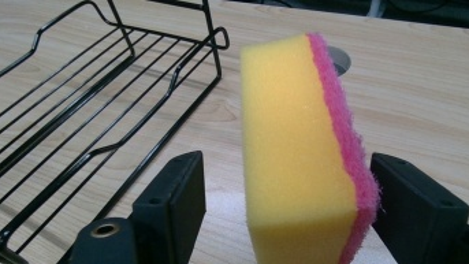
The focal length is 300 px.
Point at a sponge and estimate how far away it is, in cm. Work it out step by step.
Pixel: (312, 193)
Endpoints: (245, 179), (364, 164)
Apparent size = sqrt((364 - 245)**2 + (179 - 164)**2) = 120 px
Actual size ~ 2.9 cm
Distance from the camera = focal length * actual size / apparent size = 300 * 2.9 / 120 = 7.2 cm
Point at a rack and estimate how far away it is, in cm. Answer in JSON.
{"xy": [70, 142], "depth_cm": 24.0}
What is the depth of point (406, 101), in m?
0.23
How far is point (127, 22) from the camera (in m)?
0.35
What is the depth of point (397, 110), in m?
0.23
